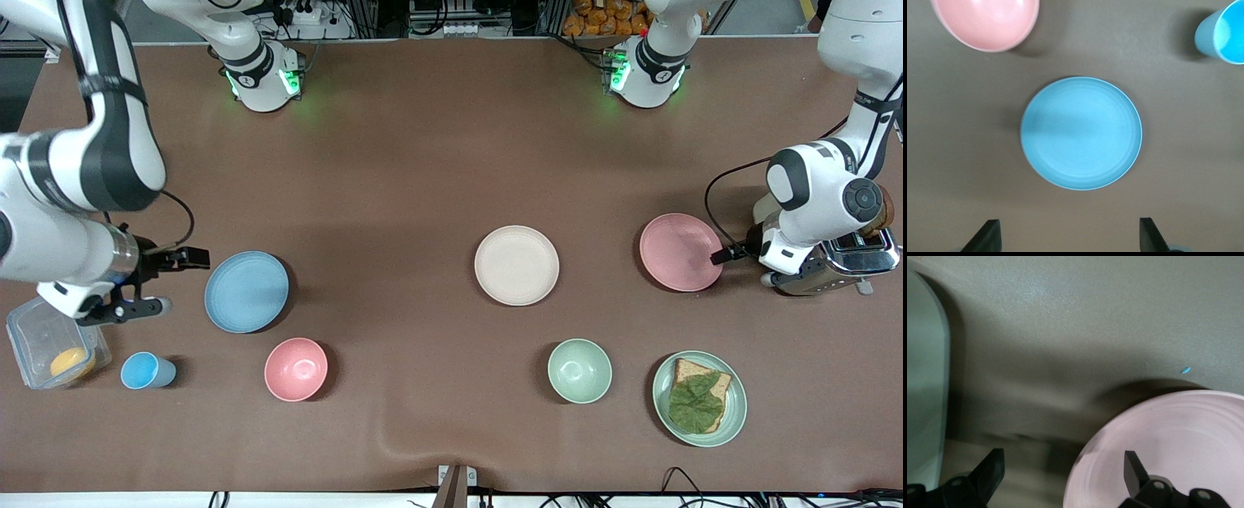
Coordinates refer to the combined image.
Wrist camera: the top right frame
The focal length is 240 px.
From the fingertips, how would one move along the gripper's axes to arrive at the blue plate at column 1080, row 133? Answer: right by 0 inches, up by 1 inch and forward by 10 inches
